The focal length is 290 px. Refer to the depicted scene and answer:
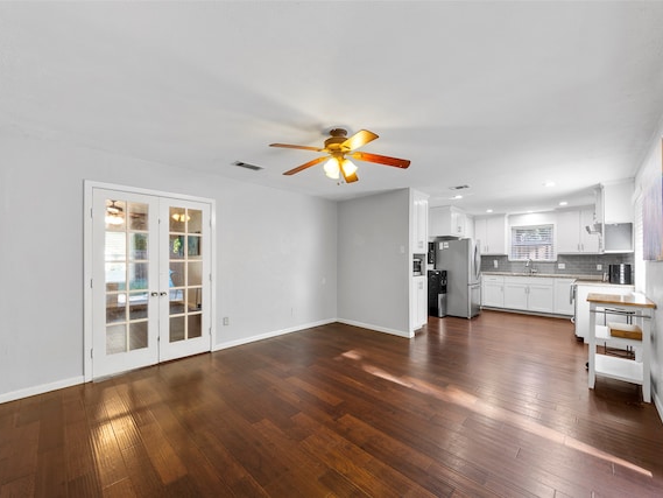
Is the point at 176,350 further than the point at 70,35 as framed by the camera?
Yes

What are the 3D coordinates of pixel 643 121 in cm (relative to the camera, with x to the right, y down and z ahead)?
(261, -106, 237)

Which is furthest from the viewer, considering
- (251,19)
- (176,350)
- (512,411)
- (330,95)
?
(176,350)

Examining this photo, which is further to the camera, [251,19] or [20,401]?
[20,401]

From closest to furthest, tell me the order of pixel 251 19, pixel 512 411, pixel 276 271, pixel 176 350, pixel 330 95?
1. pixel 251 19
2. pixel 330 95
3. pixel 512 411
4. pixel 176 350
5. pixel 276 271

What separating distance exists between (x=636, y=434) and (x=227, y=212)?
4.83 metres

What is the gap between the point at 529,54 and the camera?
1.61 m

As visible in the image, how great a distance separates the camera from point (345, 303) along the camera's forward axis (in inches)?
228

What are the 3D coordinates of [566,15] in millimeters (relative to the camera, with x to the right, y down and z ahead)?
(1119, -1106, 1351)

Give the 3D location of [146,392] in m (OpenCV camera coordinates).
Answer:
(-1.84, 1.43, 2.91)

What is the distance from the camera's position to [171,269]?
3809 millimetres

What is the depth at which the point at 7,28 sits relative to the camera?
59.7 inches

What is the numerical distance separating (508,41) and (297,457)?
2.79m

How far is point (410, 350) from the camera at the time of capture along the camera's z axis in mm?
4111

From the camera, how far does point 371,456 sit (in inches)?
76.1

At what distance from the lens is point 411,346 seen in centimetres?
427

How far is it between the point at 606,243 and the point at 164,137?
20.1 feet

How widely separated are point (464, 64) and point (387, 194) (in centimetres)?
343

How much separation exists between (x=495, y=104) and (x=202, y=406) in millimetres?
3505

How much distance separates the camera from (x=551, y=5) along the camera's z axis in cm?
130

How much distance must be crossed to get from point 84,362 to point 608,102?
5.30 m

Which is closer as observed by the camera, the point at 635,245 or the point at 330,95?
the point at 330,95

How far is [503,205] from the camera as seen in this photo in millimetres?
6298
